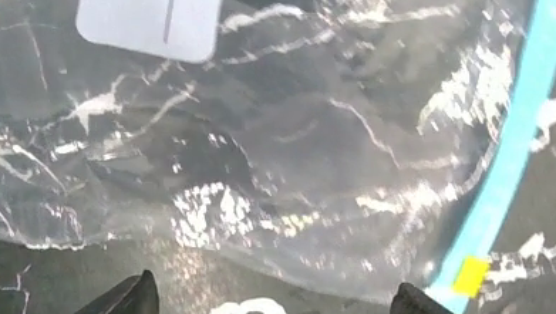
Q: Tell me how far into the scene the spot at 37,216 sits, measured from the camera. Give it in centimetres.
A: Approximately 20.8cm.
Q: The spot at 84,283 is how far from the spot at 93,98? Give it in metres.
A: Approximately 0.066m.
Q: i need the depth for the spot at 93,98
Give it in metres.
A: Approximately 0.198m.
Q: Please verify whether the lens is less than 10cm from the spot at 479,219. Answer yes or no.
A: No.
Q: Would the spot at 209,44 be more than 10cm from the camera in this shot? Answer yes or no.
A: Yes.
